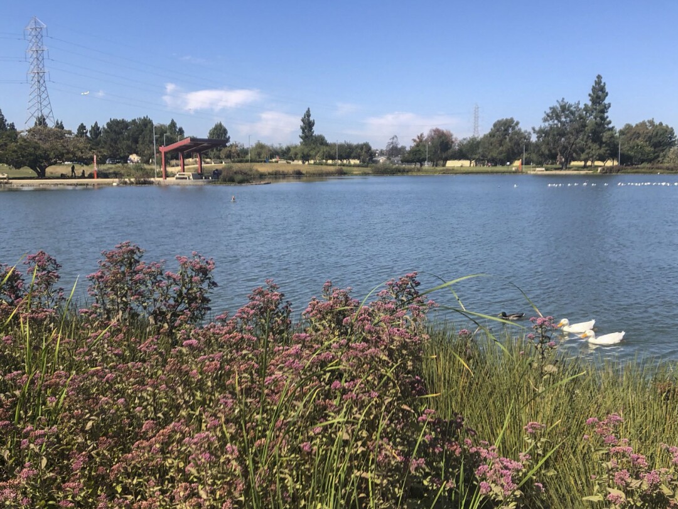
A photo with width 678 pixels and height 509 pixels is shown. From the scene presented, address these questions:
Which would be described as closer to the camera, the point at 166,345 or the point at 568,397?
the point at 568,397

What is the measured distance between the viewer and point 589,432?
10.2 feet

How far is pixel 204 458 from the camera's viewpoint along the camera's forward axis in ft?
6.40

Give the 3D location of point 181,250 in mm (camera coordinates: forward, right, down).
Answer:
(18387, -4942, -126)

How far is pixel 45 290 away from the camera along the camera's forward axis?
5.72m

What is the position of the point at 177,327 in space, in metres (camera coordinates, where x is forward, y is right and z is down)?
(5.19, -1.43, 0.65)

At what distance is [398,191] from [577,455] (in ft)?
193

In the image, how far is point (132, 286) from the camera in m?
5.68

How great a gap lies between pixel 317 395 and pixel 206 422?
0.48 meters

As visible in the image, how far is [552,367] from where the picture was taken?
4.28 m

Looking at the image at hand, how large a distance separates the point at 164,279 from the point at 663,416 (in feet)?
15.2

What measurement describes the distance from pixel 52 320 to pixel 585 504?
433 cm

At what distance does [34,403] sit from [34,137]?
282 ft

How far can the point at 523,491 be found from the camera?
2870 mm

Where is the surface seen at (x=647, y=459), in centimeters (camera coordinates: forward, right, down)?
(305, 163, 108)

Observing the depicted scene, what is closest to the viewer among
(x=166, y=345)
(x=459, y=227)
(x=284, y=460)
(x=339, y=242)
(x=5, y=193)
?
(x=284, y=460)

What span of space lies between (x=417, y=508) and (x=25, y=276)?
35.5 ft

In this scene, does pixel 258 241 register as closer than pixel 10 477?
No

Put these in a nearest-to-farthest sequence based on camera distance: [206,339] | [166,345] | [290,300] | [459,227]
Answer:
[206,339], [166,345], [290,300], [459,227]

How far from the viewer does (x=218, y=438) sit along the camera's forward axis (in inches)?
83.3

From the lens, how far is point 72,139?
250 ft

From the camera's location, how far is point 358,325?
313 centimetres
